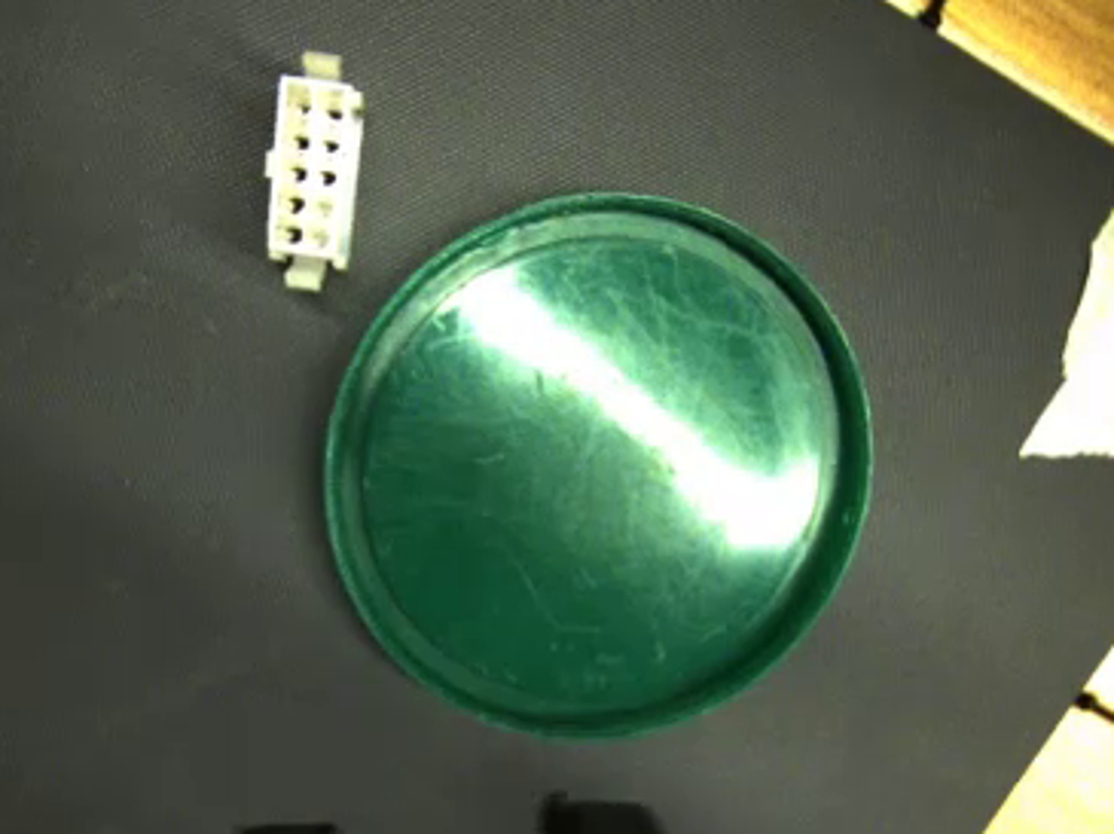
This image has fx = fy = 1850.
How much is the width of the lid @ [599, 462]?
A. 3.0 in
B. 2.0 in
A.
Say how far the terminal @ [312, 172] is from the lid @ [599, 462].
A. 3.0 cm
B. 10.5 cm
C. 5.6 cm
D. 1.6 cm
C.
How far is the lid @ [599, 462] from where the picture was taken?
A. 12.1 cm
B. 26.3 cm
B.
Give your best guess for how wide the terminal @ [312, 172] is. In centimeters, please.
1.2 cm.
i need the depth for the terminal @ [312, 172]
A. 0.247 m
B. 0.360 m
A.
